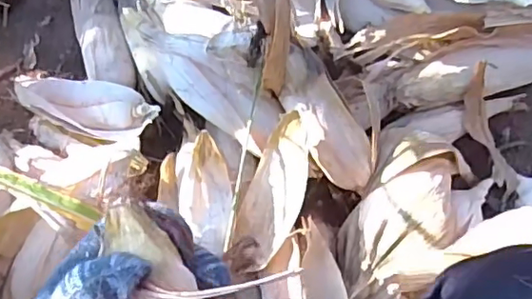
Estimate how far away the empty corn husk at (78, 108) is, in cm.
69.4
